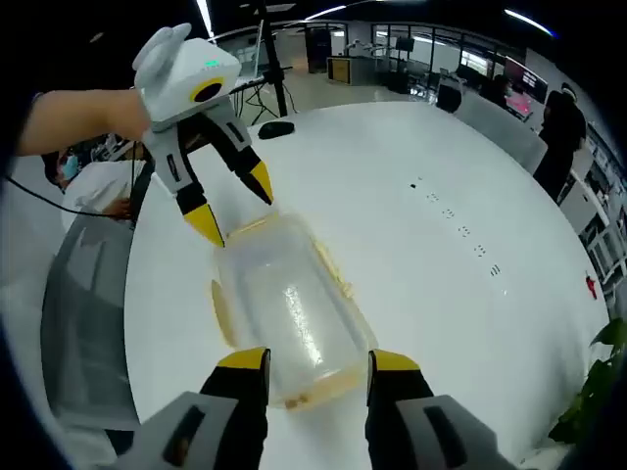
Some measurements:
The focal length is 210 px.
Give the depth of the spot at pixel (466, 362) relative to the camera.
The camera is separated from the spot at pixel (466, 362) by 6.8 inches.

closest to cam between the spot at pixel (322, 370) and the spot at pixel (149, 226)?
Between the spot at pixel (322, 370) and the spot at pixel (149, 226), the one more in the foreground is the spot at pixel (322, 370).

Estimate depth: the spot at pixel (357, 201).
Relative to the camera, the spot at pixel (357, 201) sits at a depth of 12.9 inches.

Tell me the distance from the viewpoint to the spot at pixel (295, 339).
The distance from the camera to the spot at pixel (295, 339) comes out to 8.6 inches.

How far off is the spot at pixel (266, 77) from whoever took this picture?
From where the picture was taken, the spot at pixel (266, 77) is about 21.6 inches away.

How far does the camera sit from the spot at pixel (285, 146)?
The z-distance from the camera to the spot at pixel (285, 146) is 18.0 inches.

